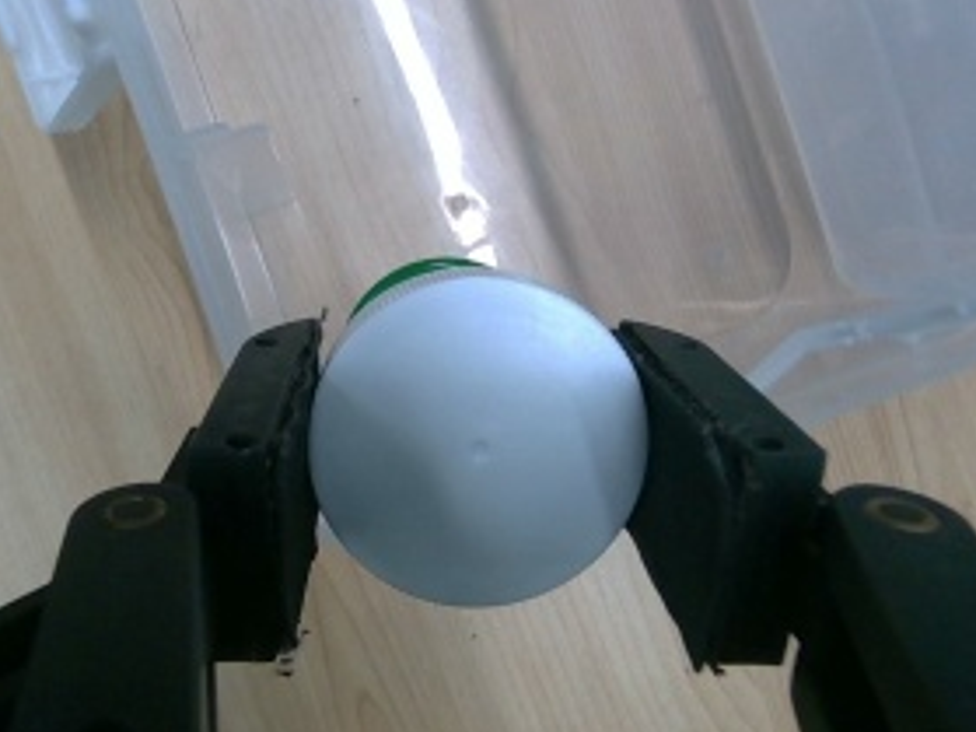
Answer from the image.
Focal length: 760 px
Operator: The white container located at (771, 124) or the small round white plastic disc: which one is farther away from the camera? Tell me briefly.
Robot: Looks like the white container.
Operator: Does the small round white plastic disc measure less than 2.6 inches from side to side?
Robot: Yes.
